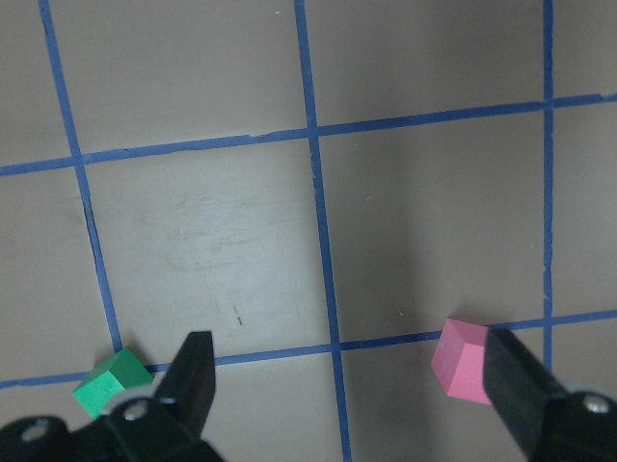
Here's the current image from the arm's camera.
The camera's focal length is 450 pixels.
With zero at the image's left edge, would a horizontal ruler reading at the pink cube near x=462, y=359 exceed one at the green cube near x=112, y=380? -> yes
If I poke the left side of the green cube near x=112, y=380, as seen in the image, does it move closer to the pink cube near x=462, y=359? -> yes
